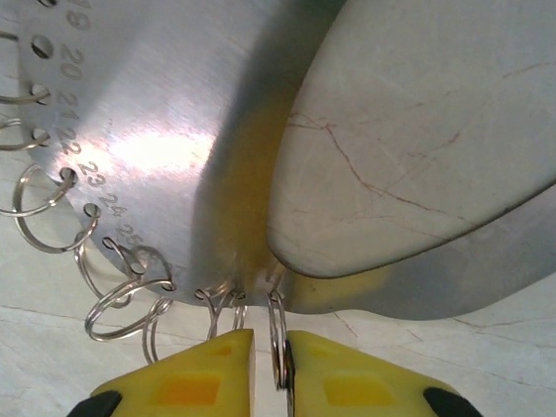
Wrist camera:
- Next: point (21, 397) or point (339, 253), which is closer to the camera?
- Point (339, 253)
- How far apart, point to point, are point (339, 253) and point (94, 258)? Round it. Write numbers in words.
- Three inches
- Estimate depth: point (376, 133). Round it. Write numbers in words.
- Three inches
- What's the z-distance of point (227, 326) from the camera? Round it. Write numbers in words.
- Four inches
